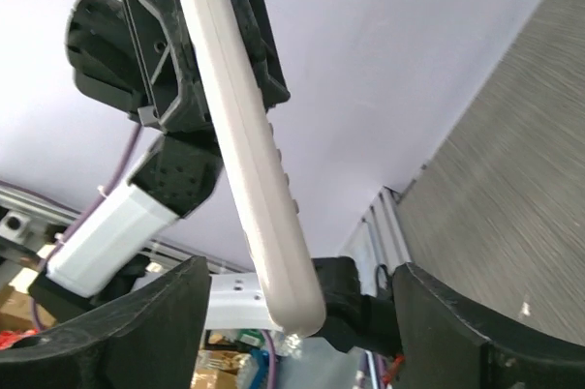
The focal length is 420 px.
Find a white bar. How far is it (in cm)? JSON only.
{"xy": [265, 206], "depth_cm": 12.0}
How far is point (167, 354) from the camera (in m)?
0.10
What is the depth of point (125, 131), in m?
0.68
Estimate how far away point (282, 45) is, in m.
0.62
